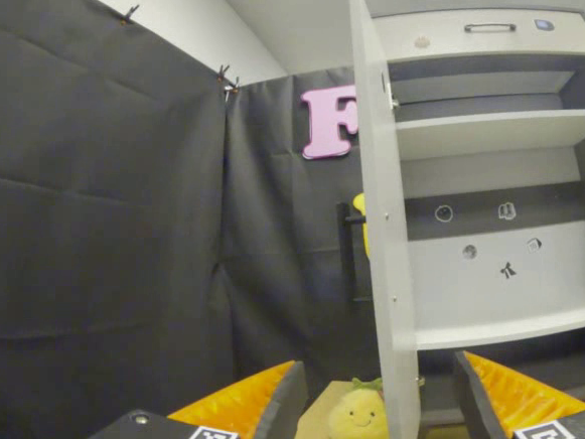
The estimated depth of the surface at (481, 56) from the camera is 0.17 m.
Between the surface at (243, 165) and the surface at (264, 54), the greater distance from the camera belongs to the surface at (264, 54).
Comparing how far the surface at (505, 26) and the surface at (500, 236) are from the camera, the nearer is the surface at (505, 26).
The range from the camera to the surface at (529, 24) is 0.14 m.
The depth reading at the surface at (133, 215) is 0.34 m.
